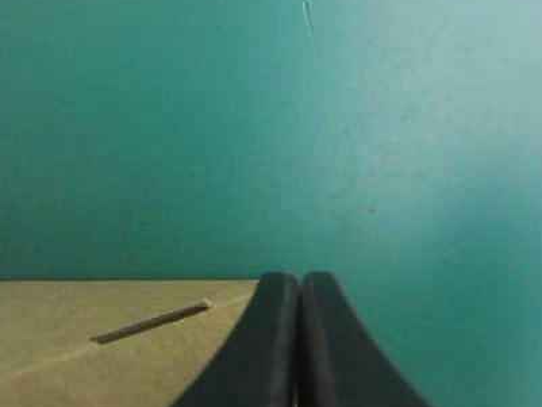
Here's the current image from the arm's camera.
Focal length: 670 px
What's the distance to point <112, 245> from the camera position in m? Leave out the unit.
0.298
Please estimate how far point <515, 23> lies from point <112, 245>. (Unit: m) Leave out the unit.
0.189
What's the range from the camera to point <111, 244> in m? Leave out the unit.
0.298
